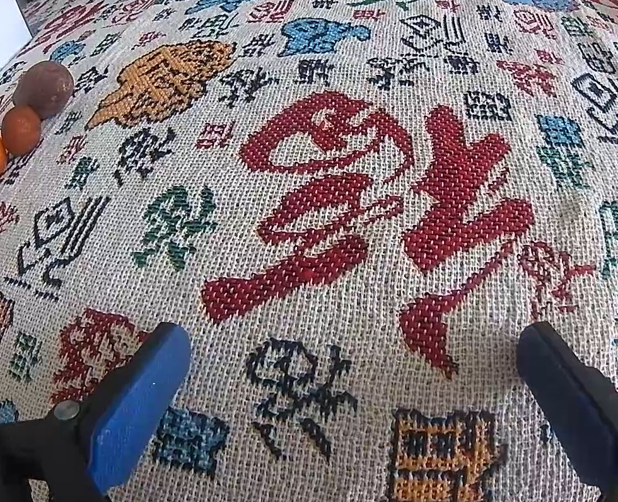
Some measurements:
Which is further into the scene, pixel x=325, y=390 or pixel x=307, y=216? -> Pixel x=307, y=216
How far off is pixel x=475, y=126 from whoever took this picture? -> Around 6.1 inches
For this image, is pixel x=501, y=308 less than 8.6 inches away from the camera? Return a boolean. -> True
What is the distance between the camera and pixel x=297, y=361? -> Around 4.5 inches
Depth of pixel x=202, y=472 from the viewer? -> Around 4.0 inches
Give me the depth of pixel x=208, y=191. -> Around 6.1 inches
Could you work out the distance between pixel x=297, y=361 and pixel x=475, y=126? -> Around 4.9 inches
